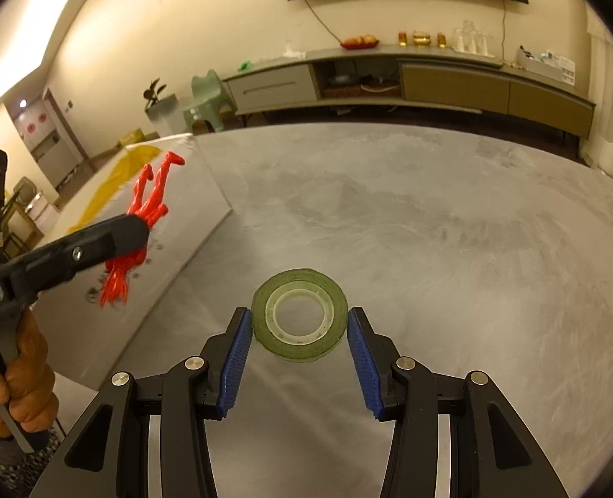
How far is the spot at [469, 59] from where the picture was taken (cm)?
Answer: I'd say 77.5cm.
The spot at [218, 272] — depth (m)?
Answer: I'd say 0.268m.
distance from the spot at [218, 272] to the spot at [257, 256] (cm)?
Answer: ~4.7cm
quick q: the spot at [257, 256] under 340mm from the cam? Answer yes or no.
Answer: Yes
